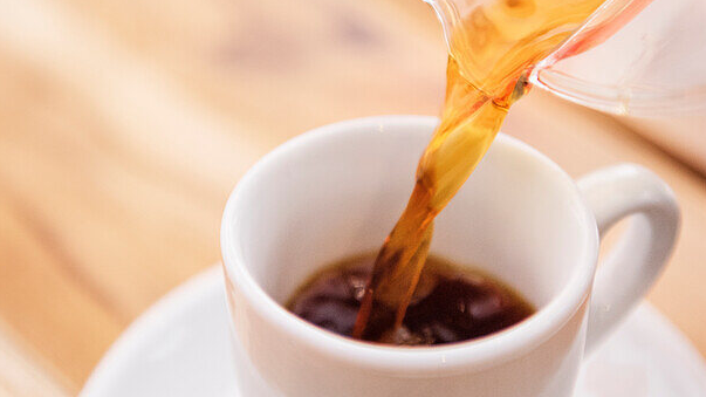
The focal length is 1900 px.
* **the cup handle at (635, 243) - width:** 13 millimeters
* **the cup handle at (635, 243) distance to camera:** 340 millimeters
